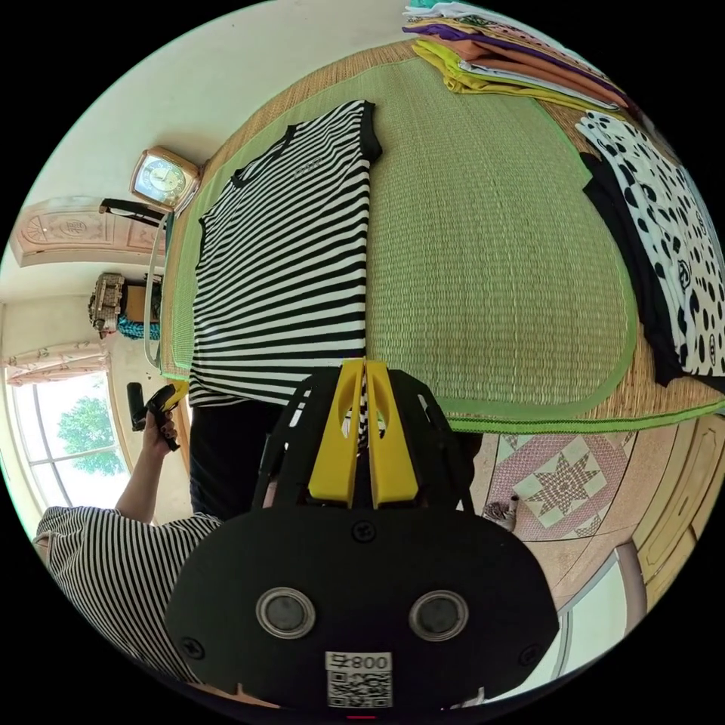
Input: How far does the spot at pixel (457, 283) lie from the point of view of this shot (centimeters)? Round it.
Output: 18 centimeters
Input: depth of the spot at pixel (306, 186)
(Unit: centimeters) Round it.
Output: 26 centimeters
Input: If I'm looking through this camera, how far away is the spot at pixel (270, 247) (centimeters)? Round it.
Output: 30 centimeters
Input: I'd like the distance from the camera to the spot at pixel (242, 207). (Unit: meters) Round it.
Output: 0.35 meters
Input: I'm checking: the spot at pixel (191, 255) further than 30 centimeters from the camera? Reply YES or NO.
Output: YES
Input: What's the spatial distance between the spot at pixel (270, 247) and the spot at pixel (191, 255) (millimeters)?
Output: 534 millimeters
